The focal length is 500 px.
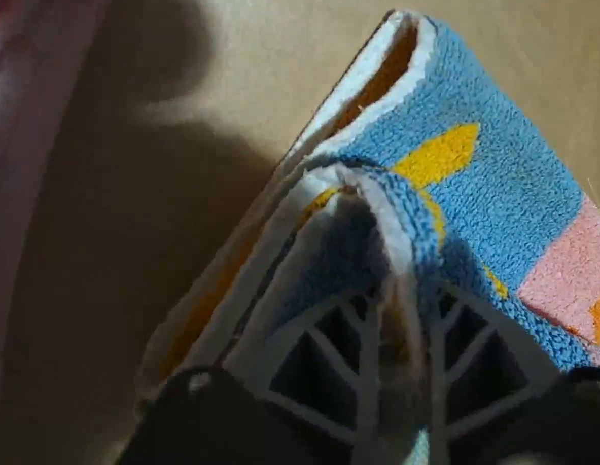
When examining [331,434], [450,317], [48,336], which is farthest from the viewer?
[48,336]

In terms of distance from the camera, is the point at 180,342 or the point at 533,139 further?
the point at 533,139

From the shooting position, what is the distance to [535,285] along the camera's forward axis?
0.190 metres

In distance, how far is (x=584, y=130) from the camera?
0.188 metres

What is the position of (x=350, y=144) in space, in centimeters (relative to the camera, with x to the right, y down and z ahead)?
(1.2, -2.3, 13.1)

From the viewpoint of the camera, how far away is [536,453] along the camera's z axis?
61 millimetres

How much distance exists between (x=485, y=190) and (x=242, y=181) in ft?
0.267

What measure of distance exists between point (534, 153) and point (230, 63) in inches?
4.40

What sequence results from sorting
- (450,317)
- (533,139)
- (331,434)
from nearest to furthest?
(331,434) < (450,317) < (533,139)

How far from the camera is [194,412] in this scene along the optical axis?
3.09 inches

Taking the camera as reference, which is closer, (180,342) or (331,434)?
(331,434)

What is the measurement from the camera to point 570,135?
18.5cm

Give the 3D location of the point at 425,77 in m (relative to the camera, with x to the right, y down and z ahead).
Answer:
(0.034, -0.043, 0.133)

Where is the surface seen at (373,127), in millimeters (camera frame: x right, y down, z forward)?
(19, -28, 133)

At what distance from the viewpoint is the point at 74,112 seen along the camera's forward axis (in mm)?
112

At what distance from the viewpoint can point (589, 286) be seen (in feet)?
0.691

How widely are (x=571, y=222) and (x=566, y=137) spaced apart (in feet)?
0.118

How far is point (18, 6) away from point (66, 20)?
1.1 centimetres

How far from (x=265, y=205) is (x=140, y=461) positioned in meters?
0.074

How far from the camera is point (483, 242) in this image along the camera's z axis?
167 millimetres

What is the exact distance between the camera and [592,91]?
184 millimetres

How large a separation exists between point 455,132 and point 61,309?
4.57 inches
